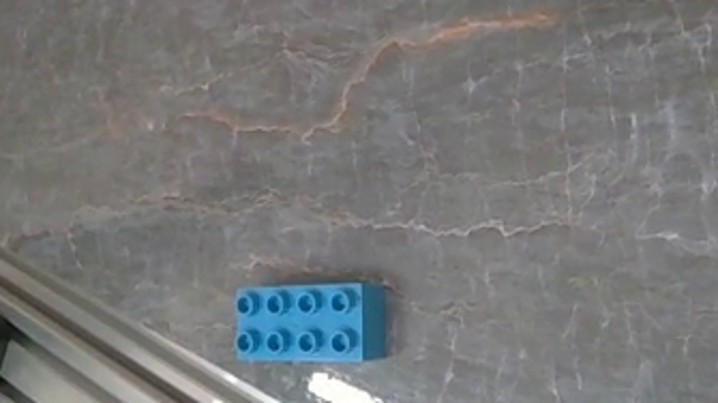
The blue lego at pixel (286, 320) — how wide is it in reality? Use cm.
It measures about 3.2 centimeters.
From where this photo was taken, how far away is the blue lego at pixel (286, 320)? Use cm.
35.5 centimeters, roughly.
